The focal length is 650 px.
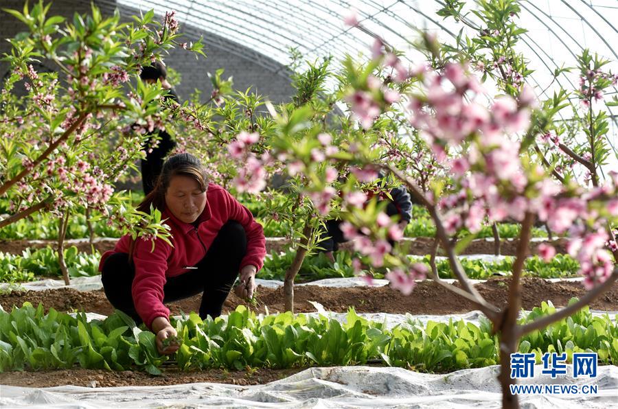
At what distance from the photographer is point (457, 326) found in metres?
3.31

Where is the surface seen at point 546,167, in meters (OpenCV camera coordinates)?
(1.06, -0.17, 2.89)

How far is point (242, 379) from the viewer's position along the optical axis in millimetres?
2764

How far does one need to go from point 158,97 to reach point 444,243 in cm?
209

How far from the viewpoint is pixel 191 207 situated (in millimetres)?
3068

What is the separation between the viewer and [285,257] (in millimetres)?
6156

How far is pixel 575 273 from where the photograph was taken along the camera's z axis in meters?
6.71

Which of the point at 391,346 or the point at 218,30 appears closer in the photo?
the point at 391,346

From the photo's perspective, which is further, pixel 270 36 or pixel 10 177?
pixel 270 36

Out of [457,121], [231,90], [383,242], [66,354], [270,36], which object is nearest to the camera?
[457,121]

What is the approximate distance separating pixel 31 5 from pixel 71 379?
16.6 metres

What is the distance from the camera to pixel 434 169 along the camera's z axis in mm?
4691

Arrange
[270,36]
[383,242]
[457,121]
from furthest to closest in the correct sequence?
[270,36], [383,242], [457,121]

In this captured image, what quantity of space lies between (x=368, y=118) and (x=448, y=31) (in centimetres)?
1179

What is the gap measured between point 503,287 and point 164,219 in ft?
11.0

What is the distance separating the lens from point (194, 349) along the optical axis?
2877 mm

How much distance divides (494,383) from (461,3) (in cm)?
211

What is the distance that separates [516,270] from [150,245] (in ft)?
6.22

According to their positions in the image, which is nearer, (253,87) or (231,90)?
(231,90)

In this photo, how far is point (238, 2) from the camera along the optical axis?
17453 millimetres

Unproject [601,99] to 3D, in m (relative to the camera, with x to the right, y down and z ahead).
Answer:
(1.53, -0.55, 3.40)

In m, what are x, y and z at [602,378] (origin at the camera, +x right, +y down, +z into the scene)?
(1.20, 0.71, 2.66)

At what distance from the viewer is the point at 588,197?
1284mm
